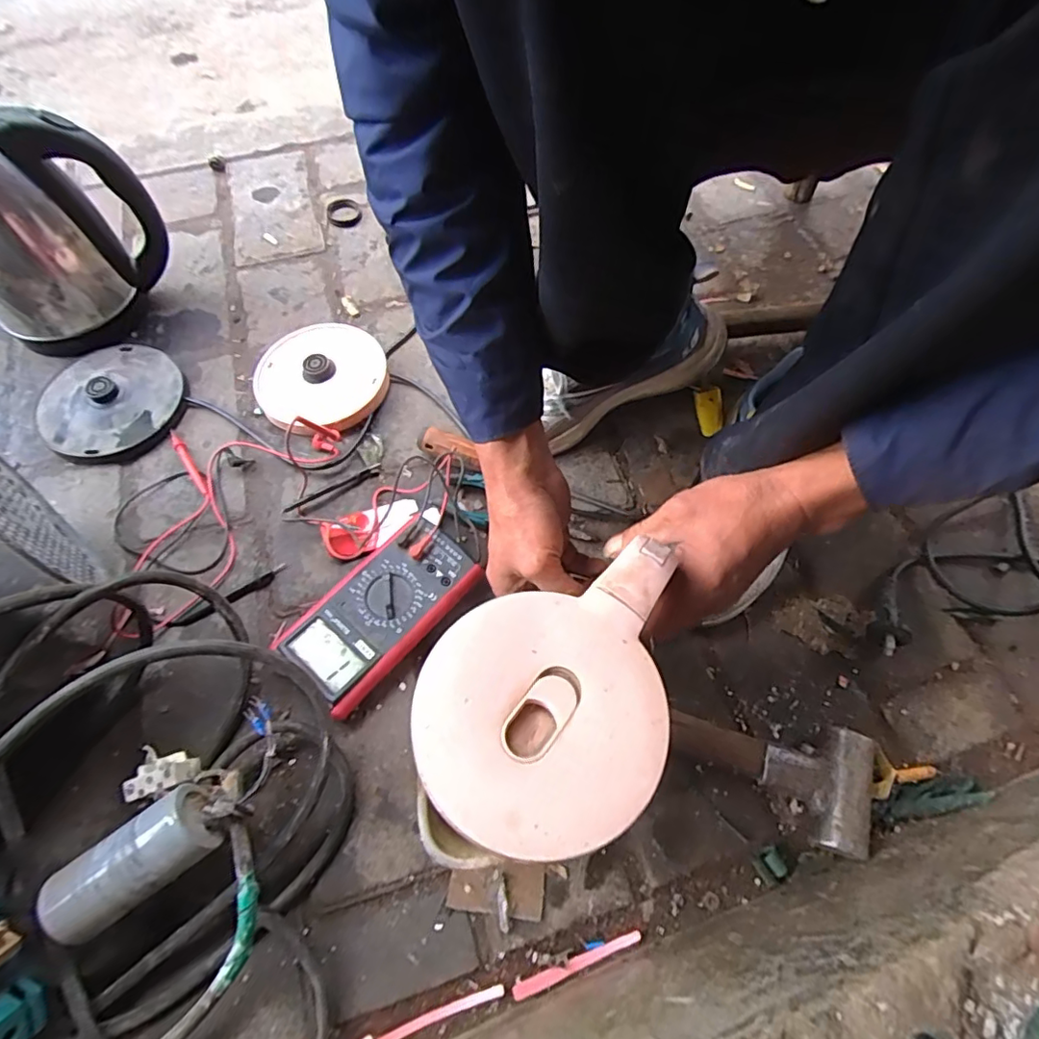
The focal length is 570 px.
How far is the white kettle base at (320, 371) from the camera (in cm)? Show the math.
Edges: (251, 379), (389, 379)
True size ~ 15.2 cm
Size in the image = 389 - 251 = 138 px
Distance from the camera = focal length * true size / size in the image = 570 * 15.2 / 138 = 62.8 cm
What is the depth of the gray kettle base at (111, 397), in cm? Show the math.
Edges: (37, 403), (185, 402)
True size ~ 15.9 cm
Size in the image = sqrt((185 - 37)**2 + (403 - 402)**2) = 148 px
Distance from the camera = focal length * true size / size in the image = 570 * 15.9 / 148 = 61.2 cm
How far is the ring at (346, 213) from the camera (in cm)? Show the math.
Edges: (326, 213), (363, 213)
True size ~ 5.0 cm
Size in the image = 363 - 326 = 37 px
Distance from the camera = focal length * true size / size in the image = 570 * 5.0 / 37 = 77.0 cm
